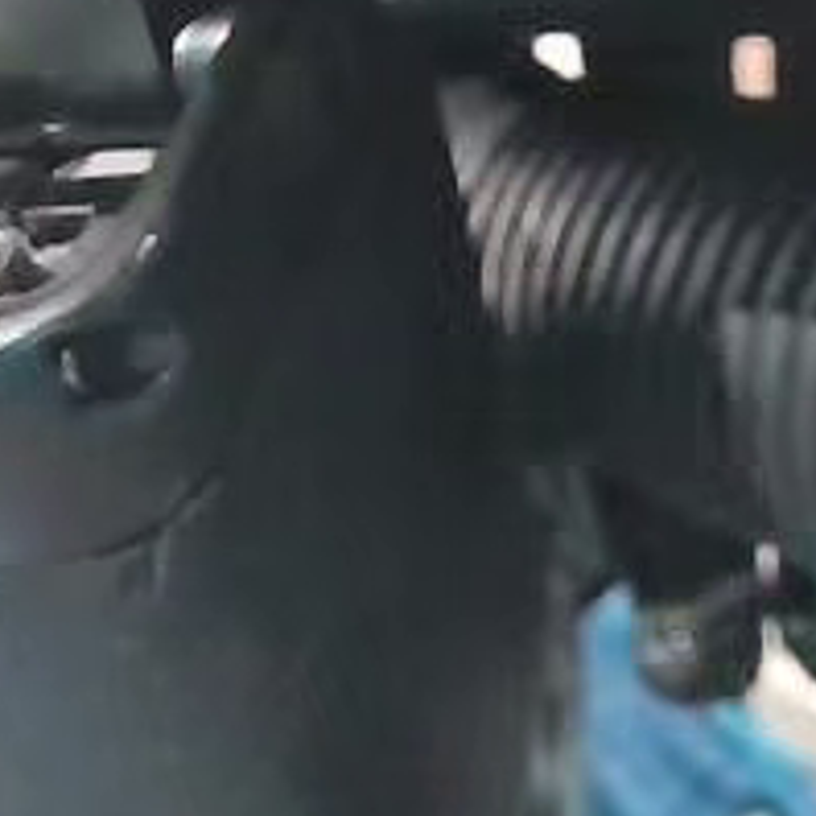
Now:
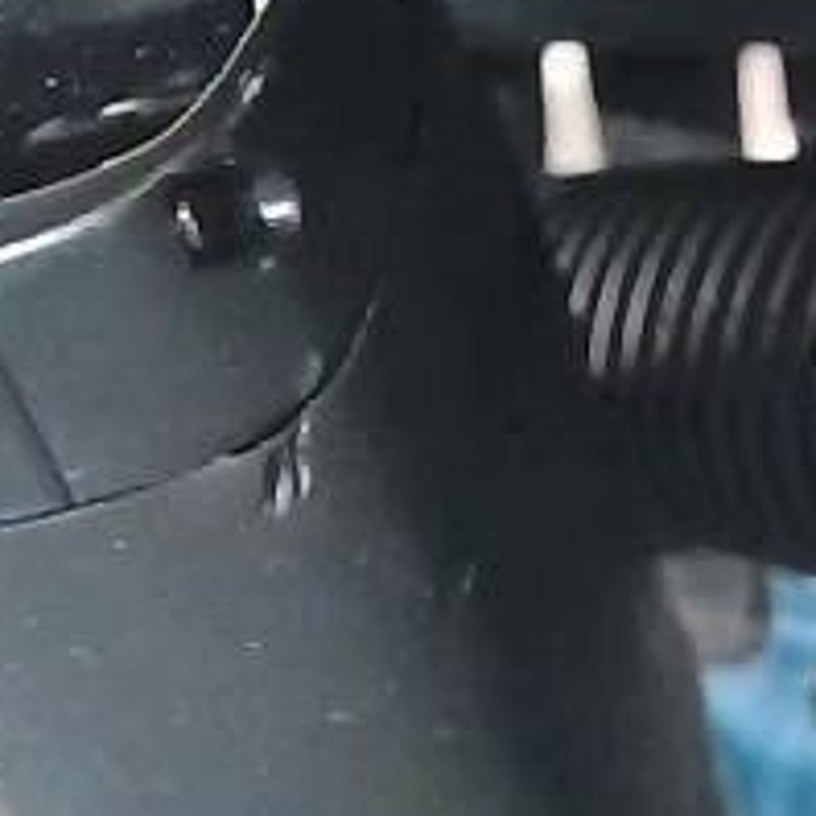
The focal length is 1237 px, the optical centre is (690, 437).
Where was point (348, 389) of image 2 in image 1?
moved
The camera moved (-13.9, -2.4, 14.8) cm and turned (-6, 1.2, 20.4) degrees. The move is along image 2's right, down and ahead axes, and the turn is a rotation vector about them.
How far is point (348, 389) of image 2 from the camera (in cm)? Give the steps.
Match in image 1: it moved, so can't triangulate
Depth by eye: about 6.1 cm
